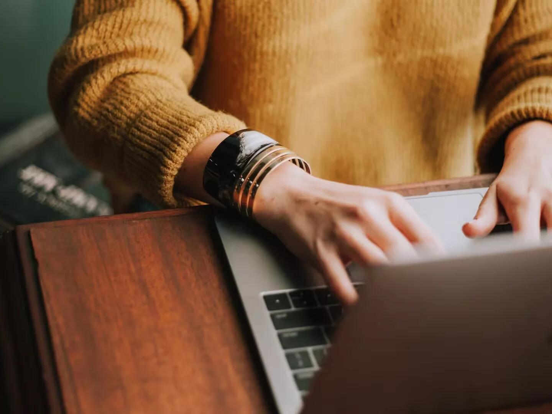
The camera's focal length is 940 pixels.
Say the depth of the laptop keyboard near 304,329.
67.3 centimetres

what is distance of the silver laptop near 307,297 to the camera
69.7 centimetres

Estimate the true distance between the stacked bracelet near 244,168 and the laptop keyboard near 304,329.
15.7 centimetres

